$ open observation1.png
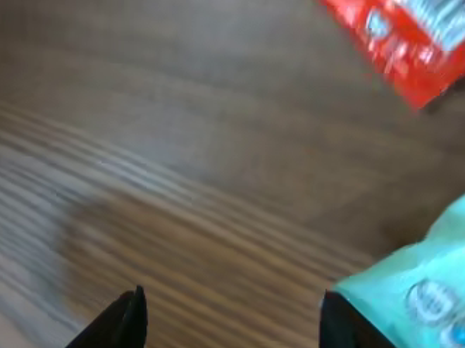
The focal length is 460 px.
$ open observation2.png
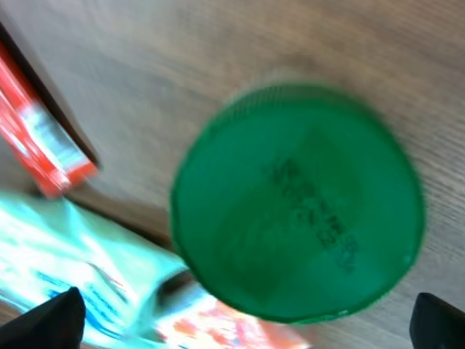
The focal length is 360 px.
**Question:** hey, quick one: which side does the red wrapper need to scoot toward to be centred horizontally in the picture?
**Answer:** Right.

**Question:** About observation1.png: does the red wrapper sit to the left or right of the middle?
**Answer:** Right.

